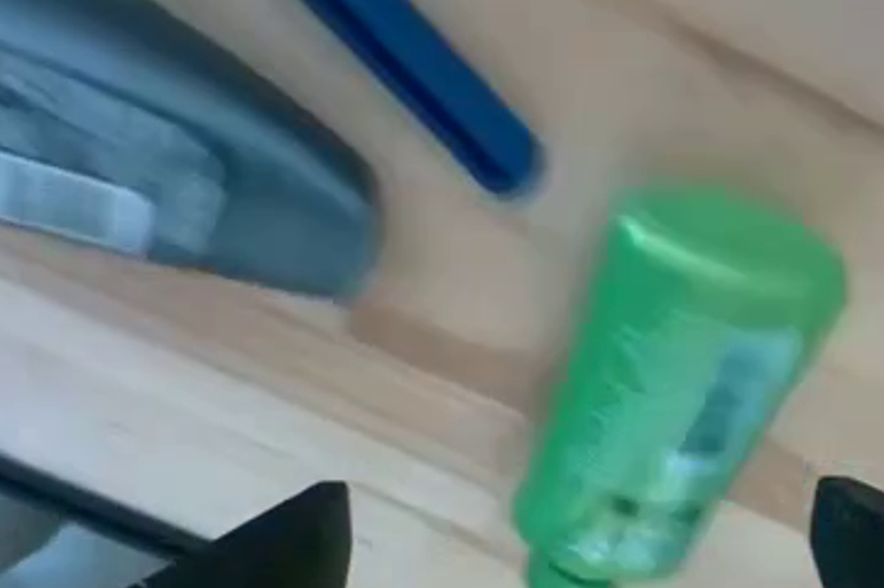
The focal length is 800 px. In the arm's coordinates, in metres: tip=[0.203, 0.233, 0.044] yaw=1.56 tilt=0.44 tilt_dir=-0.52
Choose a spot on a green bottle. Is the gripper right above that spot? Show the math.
Green bottle: pixel (677, 388)
Where the gripper would land: (634, 369)
Gap right in the picture ≈ 0.008 m
Gap up in the picture ≈ -0.003 m
Picture right, in the arm's axes = (cos(yaw), sin(yaw)) = (cos(1.56), sin(1.56)) = (0.011, 1.000)
Picture up, in the arm's axes = (-sin(yaw), cos(yaw)) = (-1.000, 0.011)
Move = gap right * picture right + gap up * picture up = 0.008 * (0.011, 1.000) + (-0.003) * (-1.000, 0.011) = (0.003, 0.008) m
New position = tip + move = (0.203, 0.233) + (0.003, 0.008) = (0.206, 0.241) m
Length of the move = sqrt(0.003^2 + 0.008^2) = 0.009 m
Lined up (within 0.02 m)? 0.009 < 0.02, so yes
